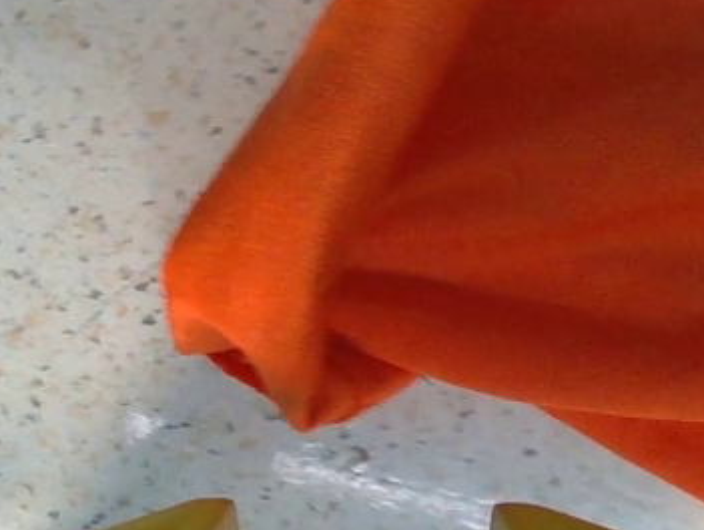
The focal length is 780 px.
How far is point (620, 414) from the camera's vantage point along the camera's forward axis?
16.2 cm

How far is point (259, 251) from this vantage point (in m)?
0.124

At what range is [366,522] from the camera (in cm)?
19.0

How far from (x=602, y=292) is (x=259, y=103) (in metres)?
0.085

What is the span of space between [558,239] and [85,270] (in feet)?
0.354

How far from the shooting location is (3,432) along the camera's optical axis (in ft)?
0.631

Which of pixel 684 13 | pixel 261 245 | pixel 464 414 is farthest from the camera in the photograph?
pixel 464 414

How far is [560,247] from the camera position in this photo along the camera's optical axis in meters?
0.164

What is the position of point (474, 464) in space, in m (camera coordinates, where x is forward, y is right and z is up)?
(0.186, 0.029, -0.047)

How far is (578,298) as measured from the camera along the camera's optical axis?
0.545ft

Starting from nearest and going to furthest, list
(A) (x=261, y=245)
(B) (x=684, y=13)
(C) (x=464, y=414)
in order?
1. (A) (x=261, y=245)
2. (B) (x=684, y=13)
3. (C) (x=464, y=414)

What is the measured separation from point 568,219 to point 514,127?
2.2 cm

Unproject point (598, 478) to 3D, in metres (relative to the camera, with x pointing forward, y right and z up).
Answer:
(0.184, 0.058, -0.050)

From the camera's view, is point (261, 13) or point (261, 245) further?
point (261, 13)

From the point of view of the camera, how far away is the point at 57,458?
0.192 meters

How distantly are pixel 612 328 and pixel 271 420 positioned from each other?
81mm

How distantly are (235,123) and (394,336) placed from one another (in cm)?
5.9

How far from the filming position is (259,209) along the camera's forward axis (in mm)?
124

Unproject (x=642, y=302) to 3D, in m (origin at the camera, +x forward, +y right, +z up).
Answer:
(0.165, 0.061, -0.008)

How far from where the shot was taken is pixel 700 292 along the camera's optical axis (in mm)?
164

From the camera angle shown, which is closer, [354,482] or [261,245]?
[261,245]

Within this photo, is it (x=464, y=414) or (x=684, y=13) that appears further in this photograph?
(x=464, y=414)

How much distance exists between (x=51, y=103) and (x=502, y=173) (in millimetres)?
102
